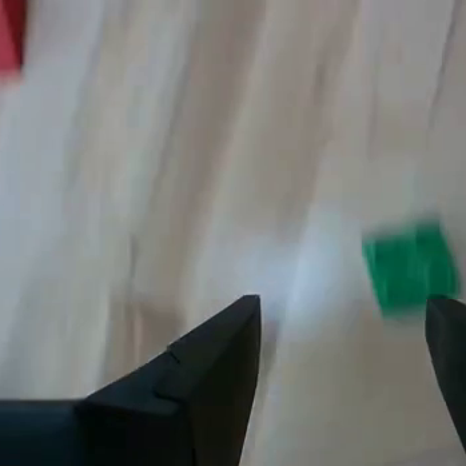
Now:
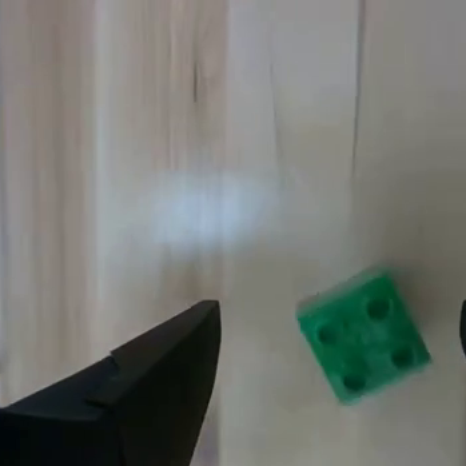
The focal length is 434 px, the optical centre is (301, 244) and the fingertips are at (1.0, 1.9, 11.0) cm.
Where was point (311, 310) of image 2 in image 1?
[374, 241]
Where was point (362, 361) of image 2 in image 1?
[405, 277]
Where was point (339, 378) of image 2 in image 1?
[385, 289]
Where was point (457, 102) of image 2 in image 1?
out of view
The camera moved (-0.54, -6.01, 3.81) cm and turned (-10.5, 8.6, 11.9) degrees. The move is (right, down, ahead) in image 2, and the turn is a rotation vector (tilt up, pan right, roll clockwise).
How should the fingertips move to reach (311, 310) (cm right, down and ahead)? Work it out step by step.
Match in image 1: (374, 241)
Lens distortion: small
Corrected for the turn = (374, 241) rotated by (10.5, -8.6, -11.9) degrees = (299, 153)
Parallax in y = 153 - 310 = -157 px
Pixels from centre = 153 - 244 = -91 px
Depth = (focal length × move down - pixels from centre × move ahead) / parallax = (434 × (-6.01) - (-91) × 3.81) / (-157) = (-2608.34 - (-346.71)) / (-157) = -2261.63 / (-157) = 14.4 cm
Right of the camera = (x - centre x) × depth / focal length = (311 - 301) × 14.4 / 434 = 0.3 cm
Down from the camera = (y - centre y) × depth / focal length = (310 - 244) × 14.4 / 434 = 2.2 cm
From the fingertips = (right, down, depth) - fingertips = (0.3, 2.2, 14.4) - (1.0, 1.9, 11.0) = (-0.7, 0.3, 3.4) cm
Between the fingers? no
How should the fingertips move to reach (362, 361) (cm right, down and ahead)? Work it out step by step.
Match in image 1: (405, 277)
Lens distortion: small
Corrected for the turn = (405, 277) rotated by (10.5, -8.6, -11.9) degrees = (335, 183)
Parallax in y = 183 - 361 = -178 px
Pixels from centre = 183 - 244 = -61 px
Depth = (focal length × move down - pixels from centre × move ahead) / parallax = (434 × (-6.01) - (-61) × 3.81) / (-178) = (-2608.34 - (-232.41)) / (-178) = -2375.93 / (-178) = 13.3 cm
Right of the camera = (x - centre x) × depth / focal length = (362 - 301) × 13.3 / 434 = 1.9 cm
Down from the camera = (y - centre y) × depth / focal length = (361 - 244) × 13.3 / 434 = 3.6 cm
From the fingertips = (right, down, depth) - fingertips = (1.9, 3.6, 13.3) - (1.0, 1.9, 11.0) = (0.9, 1.7, 2.3) cm
Between the fingers? no
